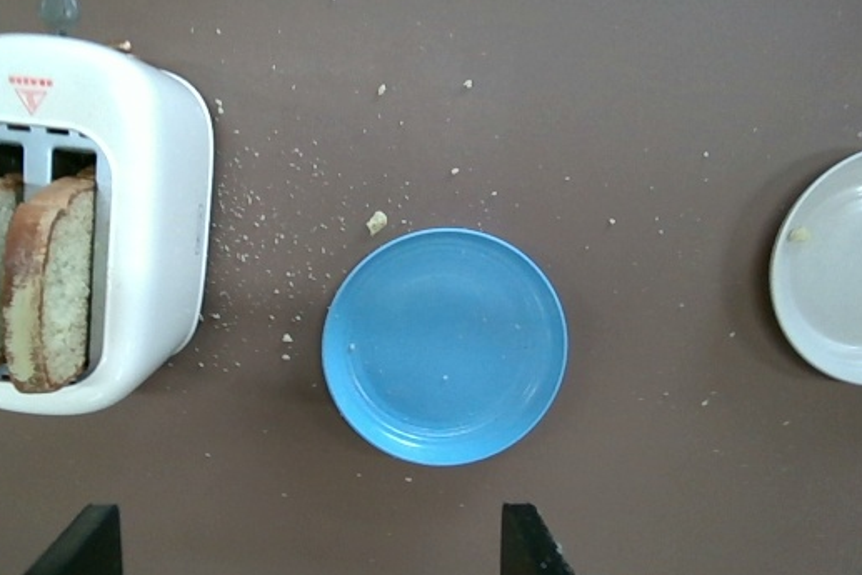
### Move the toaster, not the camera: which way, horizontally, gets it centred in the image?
right

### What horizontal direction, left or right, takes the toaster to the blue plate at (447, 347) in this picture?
right

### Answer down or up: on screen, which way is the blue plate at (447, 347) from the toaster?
down

